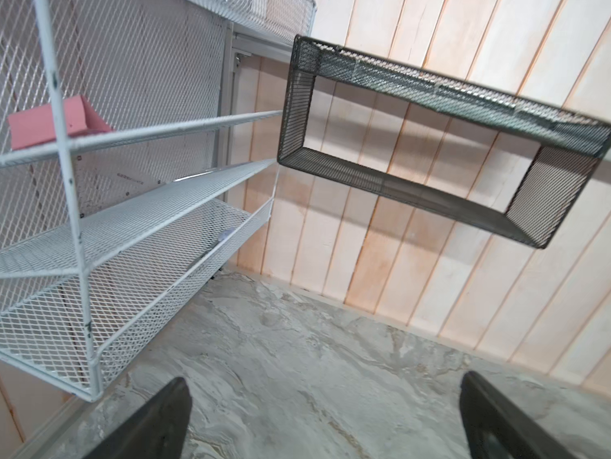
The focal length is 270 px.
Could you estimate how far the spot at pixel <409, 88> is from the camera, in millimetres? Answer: 288 millimetres
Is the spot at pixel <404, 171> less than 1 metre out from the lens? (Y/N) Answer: Y
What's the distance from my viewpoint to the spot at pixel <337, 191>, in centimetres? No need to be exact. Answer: 48 centimetres
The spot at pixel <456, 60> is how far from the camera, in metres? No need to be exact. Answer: 0.37 metres
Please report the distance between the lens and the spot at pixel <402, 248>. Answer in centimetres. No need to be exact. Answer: 48 centimetres
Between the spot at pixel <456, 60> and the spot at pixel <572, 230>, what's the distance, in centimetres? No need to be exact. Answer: 31 centimetres
